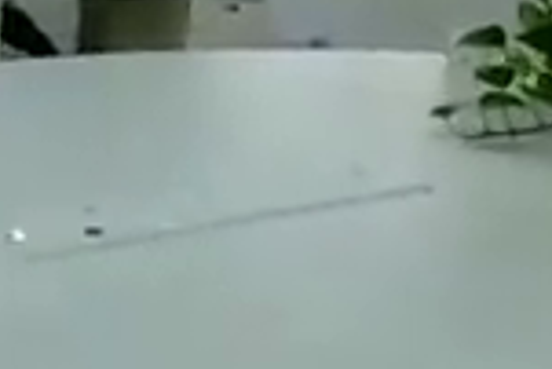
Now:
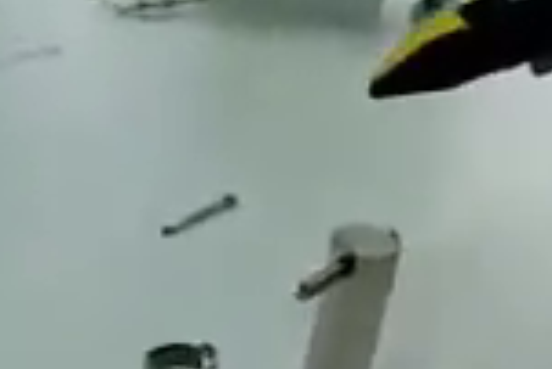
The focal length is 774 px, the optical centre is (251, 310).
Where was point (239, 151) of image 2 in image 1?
out of view
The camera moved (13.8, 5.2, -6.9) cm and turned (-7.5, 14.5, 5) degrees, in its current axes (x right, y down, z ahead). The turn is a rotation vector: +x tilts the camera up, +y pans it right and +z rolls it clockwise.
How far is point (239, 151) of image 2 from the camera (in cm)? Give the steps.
Same point in image 1: out of view, so can't triangulate
Depth by eye ≈ 43.5 cm
